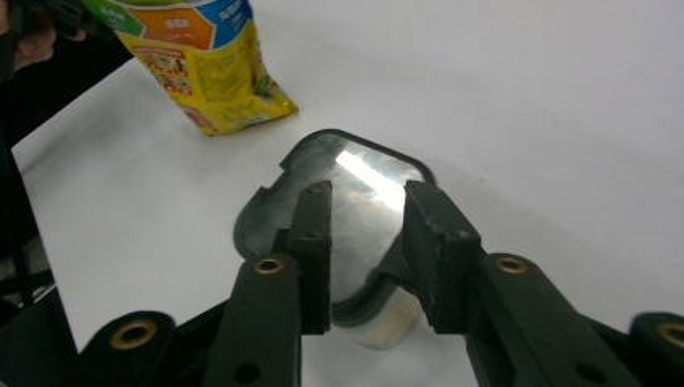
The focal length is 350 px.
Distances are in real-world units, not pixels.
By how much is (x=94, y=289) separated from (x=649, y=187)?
1.278ft

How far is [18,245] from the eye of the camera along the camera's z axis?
1212 millimetres

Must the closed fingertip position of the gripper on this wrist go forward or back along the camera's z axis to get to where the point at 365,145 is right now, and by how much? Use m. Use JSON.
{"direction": "forward", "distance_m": 0.053}

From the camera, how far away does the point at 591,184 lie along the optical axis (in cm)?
20.5

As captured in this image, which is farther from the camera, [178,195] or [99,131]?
[99,131]

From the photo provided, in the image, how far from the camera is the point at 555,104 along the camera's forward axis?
0.242 m

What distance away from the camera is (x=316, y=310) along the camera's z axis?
7.9 cm

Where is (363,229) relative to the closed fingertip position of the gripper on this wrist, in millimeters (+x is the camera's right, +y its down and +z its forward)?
(0, 7, 22)

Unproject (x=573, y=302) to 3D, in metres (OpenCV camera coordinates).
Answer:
(0.117, 0.055, 0.176)

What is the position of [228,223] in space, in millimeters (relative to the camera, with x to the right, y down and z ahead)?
(-89, 24, 275)

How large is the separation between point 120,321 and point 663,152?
270 millimetres

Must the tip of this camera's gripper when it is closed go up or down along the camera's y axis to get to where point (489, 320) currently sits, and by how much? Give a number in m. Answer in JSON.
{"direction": "down", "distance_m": 0.019}

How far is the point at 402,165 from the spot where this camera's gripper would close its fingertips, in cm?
4.8

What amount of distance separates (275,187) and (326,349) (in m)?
0.102

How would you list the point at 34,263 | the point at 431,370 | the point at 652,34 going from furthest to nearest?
the point at 34,263, the point at 652,34, the point at 431,370

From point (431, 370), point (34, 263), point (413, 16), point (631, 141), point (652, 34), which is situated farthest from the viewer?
point (34, 263)

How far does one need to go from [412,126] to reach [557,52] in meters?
0.124

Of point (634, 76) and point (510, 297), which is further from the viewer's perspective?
point (634, 76)

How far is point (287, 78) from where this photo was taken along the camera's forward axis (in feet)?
1.152

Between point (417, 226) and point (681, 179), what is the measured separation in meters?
0.194

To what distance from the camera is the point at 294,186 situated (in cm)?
16.5

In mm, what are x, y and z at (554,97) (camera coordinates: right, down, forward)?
(150, -67, 245)

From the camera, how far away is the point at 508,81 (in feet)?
0.869

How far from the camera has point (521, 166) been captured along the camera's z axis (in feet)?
0.737

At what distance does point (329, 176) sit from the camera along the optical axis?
0.531ft

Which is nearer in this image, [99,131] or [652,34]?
[652,34]

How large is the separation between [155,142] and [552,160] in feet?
1.162
